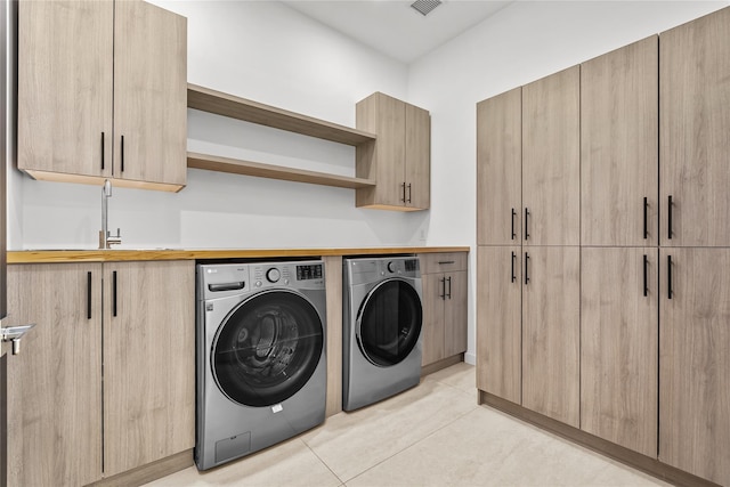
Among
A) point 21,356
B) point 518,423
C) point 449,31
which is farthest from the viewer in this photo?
point 449,31

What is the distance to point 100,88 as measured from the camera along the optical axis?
5.56ft

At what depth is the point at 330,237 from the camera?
119 inches

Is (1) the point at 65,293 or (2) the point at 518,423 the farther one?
(2) the point at 518,423

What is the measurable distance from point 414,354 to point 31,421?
2.02 meters

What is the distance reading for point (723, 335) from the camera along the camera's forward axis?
4.61ft

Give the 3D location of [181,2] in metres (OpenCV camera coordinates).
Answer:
(-1.22, -1.60, 2.27)

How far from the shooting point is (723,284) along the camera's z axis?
1.40m

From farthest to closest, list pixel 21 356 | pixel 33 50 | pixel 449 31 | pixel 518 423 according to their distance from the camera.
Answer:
1. pixel 449 31
2. pixel 518 423
3. pixel 33 50
4. pixel 21 356

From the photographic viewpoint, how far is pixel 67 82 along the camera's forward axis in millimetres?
1615

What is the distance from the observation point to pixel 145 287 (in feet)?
4.86

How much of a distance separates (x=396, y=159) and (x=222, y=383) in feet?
7.48

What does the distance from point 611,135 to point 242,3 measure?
2603 millimetres

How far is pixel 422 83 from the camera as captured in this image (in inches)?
138

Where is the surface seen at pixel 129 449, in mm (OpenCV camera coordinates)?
(-999, 876, 1446)

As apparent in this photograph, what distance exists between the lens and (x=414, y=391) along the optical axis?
8.07ft

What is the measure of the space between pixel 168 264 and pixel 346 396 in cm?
129

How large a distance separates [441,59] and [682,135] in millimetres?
2337

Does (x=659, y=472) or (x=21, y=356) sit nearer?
(x=21, y=356)

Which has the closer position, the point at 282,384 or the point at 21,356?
the point at 21,356

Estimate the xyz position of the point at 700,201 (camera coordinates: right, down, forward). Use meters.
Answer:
(1.42, -0.18, 1.44)

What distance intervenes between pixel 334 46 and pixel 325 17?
23 centimetres

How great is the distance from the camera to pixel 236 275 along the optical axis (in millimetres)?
1658
